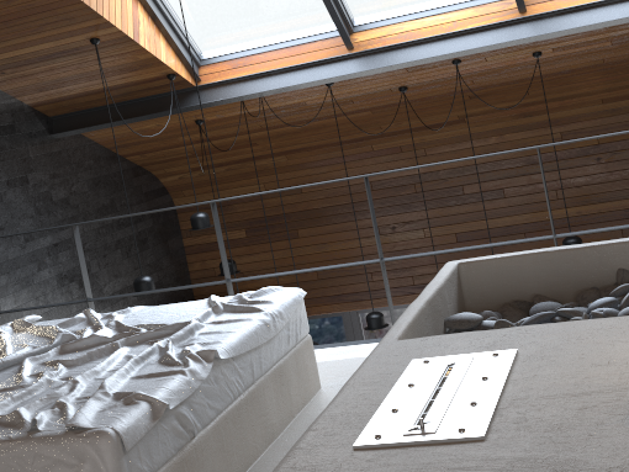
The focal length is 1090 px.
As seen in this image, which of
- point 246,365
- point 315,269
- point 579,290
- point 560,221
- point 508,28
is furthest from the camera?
point 560,221

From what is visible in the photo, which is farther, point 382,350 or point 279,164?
point 279,164

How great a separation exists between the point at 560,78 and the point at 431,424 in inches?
281

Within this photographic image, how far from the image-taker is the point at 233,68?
871cm

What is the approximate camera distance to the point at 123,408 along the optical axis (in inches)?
121

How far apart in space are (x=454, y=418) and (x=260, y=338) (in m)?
1.46

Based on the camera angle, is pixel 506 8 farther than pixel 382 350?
Yes

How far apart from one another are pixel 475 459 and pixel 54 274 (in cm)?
704

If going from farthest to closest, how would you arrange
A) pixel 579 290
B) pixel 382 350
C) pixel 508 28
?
pixel 508 28
pixel 579 290
pixel 382 350

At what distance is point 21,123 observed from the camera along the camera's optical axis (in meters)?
8.74

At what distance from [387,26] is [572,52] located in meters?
1.53

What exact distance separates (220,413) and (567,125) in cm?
718

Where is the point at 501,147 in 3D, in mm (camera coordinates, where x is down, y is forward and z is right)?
(-834, 10339, 1734)

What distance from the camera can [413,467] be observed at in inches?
92.6

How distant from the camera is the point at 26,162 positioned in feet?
28.7

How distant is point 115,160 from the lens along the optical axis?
10.2 meters

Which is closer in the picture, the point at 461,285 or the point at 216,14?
the point at 461,285

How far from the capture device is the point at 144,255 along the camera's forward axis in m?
10.6

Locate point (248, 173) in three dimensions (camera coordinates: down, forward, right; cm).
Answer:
(-63, 1094, -66)

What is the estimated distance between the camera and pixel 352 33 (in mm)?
8421

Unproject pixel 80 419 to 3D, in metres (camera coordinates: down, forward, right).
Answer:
(0.50, 2.99, -0.64)

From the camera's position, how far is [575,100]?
978cm

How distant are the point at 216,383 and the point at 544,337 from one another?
1052 millimetres
